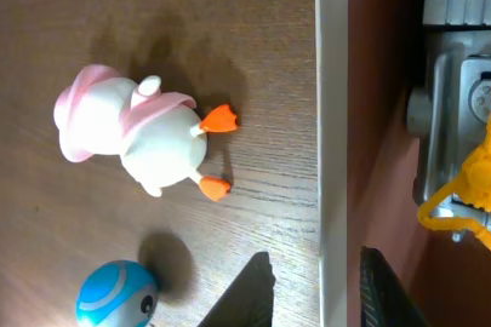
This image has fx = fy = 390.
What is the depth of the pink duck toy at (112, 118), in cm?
25.1
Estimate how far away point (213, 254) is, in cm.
27.4
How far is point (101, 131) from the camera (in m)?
0.248
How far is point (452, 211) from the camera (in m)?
0.104
